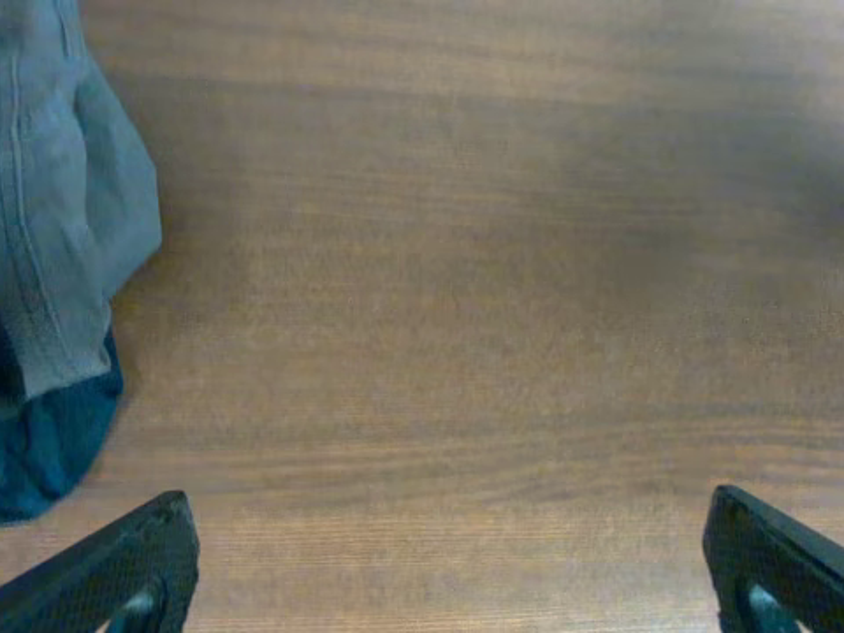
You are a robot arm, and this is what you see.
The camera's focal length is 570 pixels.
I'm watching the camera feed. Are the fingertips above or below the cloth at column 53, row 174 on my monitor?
below

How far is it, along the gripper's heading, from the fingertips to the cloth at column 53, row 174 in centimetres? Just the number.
18.5

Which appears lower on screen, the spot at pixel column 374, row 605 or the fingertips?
the spot at pixel column 374, row 605

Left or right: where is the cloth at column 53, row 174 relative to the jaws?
left

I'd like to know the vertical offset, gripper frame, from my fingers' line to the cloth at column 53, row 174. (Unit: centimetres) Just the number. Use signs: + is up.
1.8

